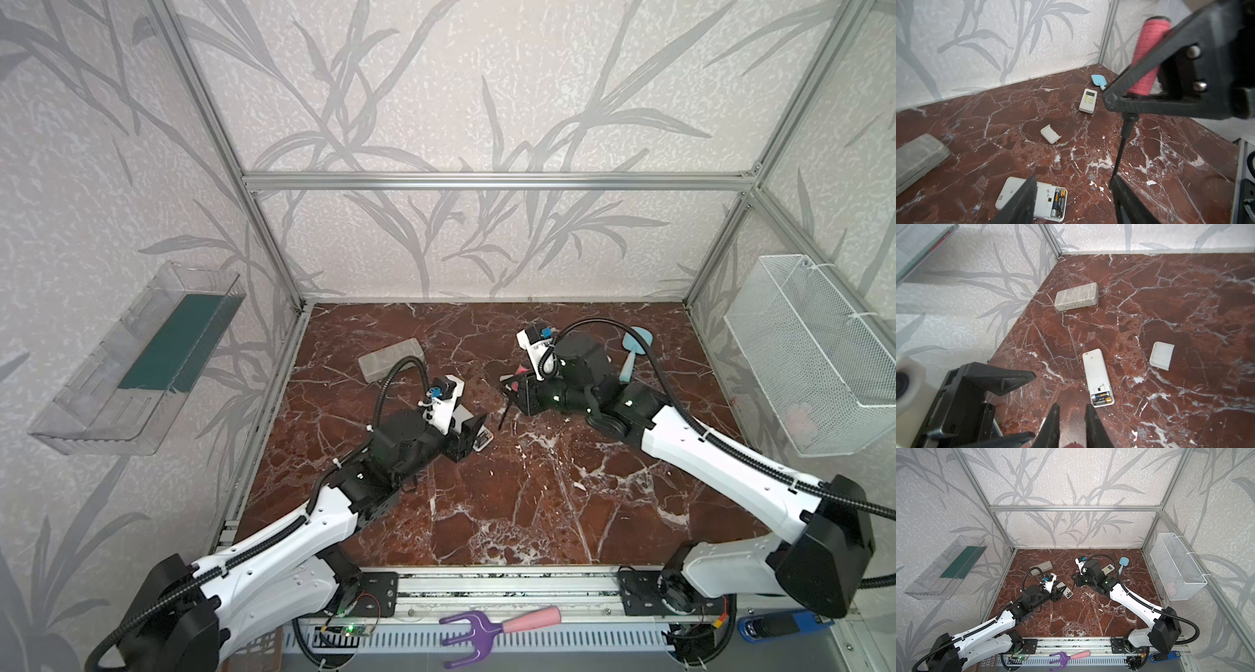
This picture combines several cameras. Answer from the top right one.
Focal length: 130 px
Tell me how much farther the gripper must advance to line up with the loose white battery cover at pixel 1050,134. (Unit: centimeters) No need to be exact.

24 centimeters

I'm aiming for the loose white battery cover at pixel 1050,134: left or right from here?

left

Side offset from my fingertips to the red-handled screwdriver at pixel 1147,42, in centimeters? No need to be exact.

right by 6 centimeters

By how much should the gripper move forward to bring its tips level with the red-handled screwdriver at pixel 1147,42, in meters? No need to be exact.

0.05 meters

